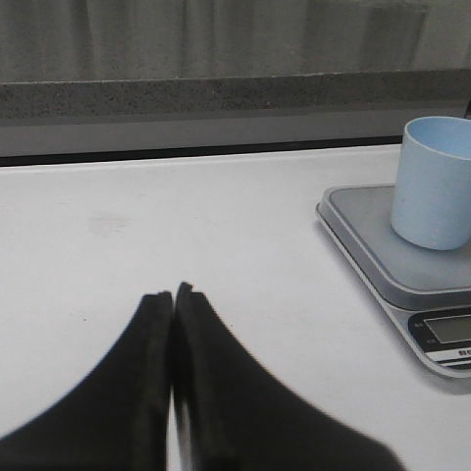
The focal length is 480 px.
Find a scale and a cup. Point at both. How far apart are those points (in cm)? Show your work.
Scale: at (430, 291), depth: about 33.3 cm
Cup: at (439, 205), depth: about 34.3 cm
Offset in the image plane: about 6.1 cm
Depth offset = 34.3 - 33.3 = 1.0 cm
Total distance = sqrt(offset in the image plane^2 + depth offset^2) = sqrt(6.1^2 + 1.0^2) = 6.2 cm
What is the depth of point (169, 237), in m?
0.44
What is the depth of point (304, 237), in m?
0.44
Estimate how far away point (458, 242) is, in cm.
36.4
